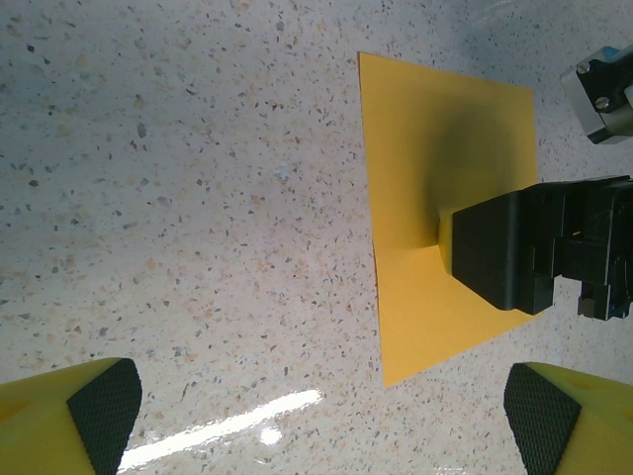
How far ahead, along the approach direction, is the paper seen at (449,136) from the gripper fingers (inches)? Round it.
approx. 8 inches
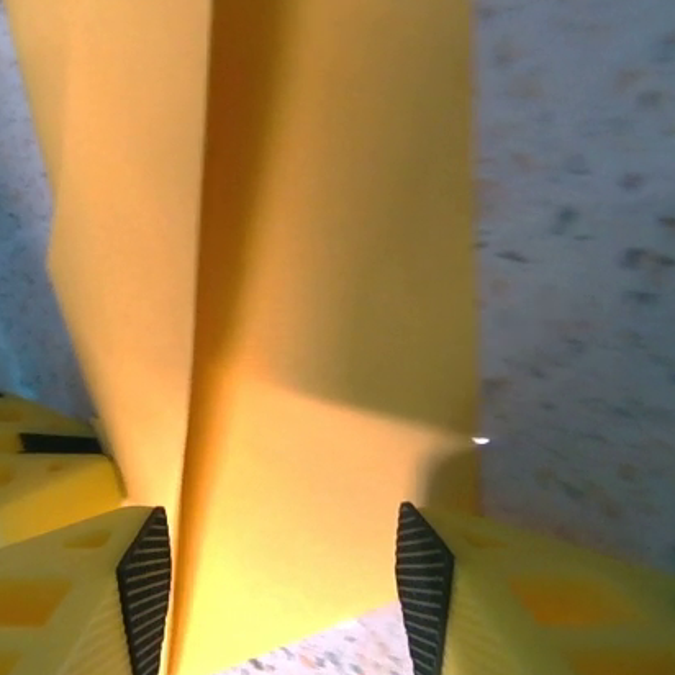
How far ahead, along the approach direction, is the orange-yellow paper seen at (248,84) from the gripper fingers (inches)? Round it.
approx. 1 inch
